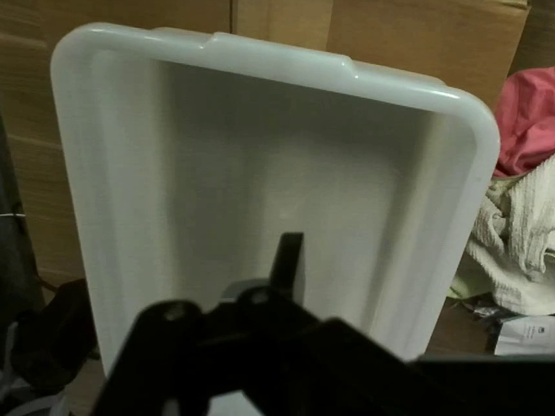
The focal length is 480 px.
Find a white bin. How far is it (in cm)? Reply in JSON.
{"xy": [286, 66], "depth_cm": 26.4}
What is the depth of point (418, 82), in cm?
26.7
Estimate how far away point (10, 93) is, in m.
0.705
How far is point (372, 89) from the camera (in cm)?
26.7
